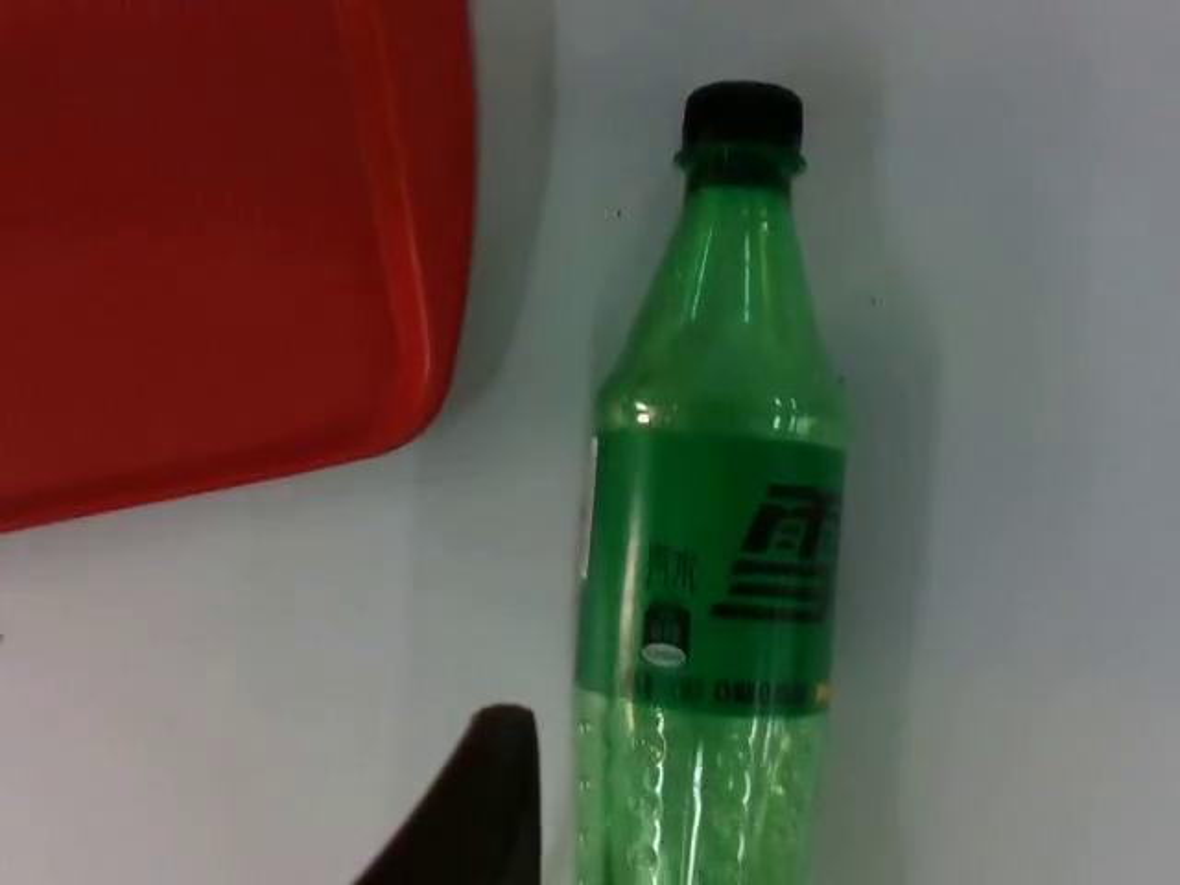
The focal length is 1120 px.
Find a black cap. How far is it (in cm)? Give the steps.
Location: (731, 111)
Edge pixels: (685, 114), (803, 118)
Size in the image = √((803 − 685)² + (118 − 114)²) = 118 px
Real size ≈ 2.9 cm
Depth = focal length × real size ÷ size in the image = 1120 × 2.9 ÷ 118 = 27.5 cm
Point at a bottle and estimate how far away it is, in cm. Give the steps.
Location: (719, 410)
Edge pixels: (595, 478), (839, 495)
Size in the image = √((839 − 595)² + (495 − 478)²) = 245 px
Real size ≈ 5.8 cm
Depth = focal length × real size ÷ size in the image = 1120 × 5.8 ÷ 245 = 26.5 cm
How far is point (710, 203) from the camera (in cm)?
27.7
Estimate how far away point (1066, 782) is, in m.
0.303
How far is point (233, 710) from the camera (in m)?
0.310
